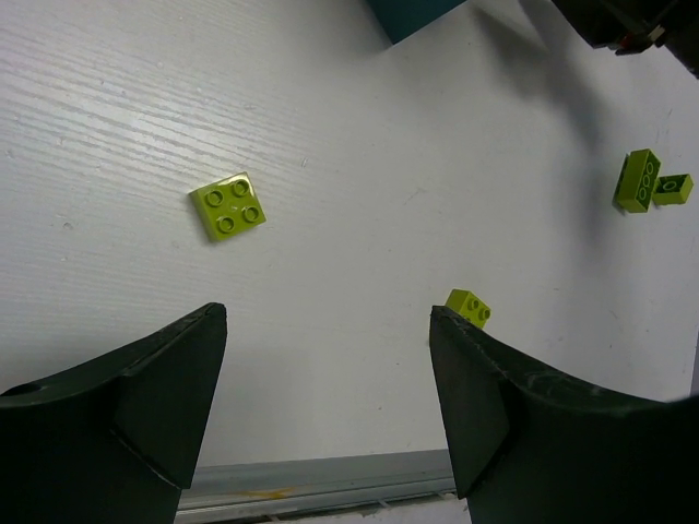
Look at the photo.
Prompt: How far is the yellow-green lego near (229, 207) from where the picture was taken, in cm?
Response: around 24.5 centimeters

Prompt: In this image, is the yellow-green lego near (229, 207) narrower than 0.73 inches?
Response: no

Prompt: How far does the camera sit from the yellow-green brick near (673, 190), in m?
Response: around 0.508 meters

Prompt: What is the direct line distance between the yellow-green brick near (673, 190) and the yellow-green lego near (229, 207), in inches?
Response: around 21.0 inches

